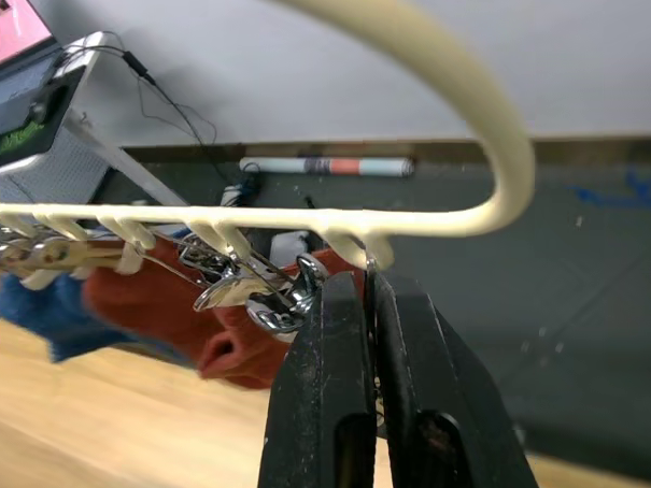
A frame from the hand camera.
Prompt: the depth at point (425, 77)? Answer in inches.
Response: Around 3.5 inches

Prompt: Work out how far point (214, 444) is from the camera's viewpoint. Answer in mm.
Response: Around 364 millimetres

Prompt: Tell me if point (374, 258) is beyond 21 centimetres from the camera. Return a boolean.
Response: False

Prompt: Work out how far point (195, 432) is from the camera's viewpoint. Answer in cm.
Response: Around 37.6 centimetres

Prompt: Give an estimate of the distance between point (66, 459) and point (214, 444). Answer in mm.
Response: Around 173 millimetres

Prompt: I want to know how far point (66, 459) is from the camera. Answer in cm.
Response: Around 41.5 centimetres

